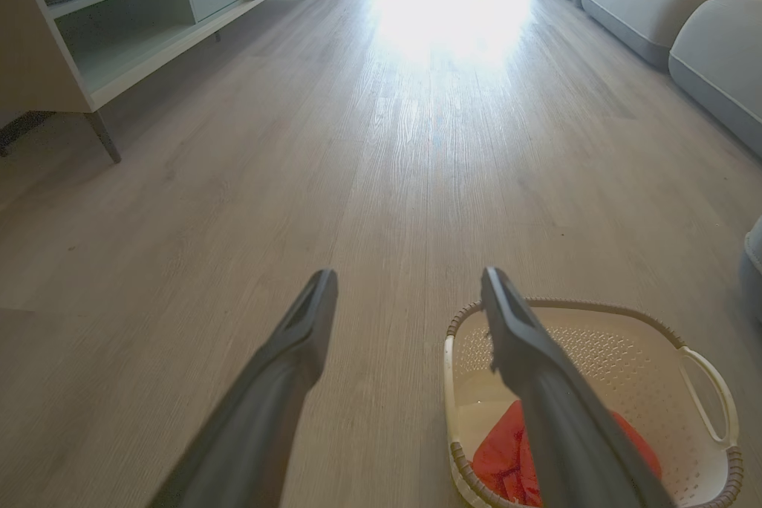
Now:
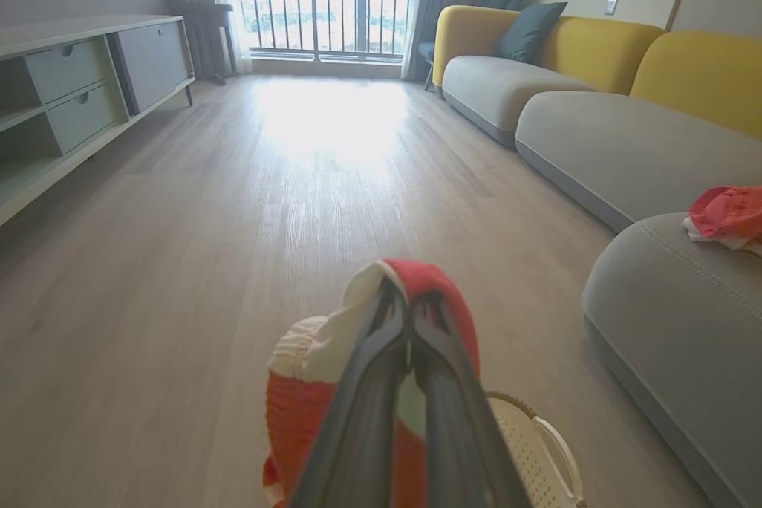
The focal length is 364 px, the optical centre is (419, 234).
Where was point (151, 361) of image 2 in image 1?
[268, 223]
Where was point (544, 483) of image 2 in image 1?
[680, 423]
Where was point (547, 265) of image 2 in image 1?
[692, 201]
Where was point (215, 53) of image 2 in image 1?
out of view
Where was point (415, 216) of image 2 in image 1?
[536, 127]
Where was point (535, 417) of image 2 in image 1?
[684, 347]
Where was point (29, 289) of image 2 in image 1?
[166, 146]
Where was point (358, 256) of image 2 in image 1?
[471, 159]
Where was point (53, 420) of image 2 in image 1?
[182, 259]
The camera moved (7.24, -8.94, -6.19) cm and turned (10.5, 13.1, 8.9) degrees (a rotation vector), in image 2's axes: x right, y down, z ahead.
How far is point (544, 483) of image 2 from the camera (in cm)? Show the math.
In image 1: (680, 423)
Lens distortion: too large to triangulate
Depth ≈ 49.6 cm
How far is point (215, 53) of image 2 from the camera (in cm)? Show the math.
In image 1: out of view, so can't triangulate
Depth ≈ 291.7 cm
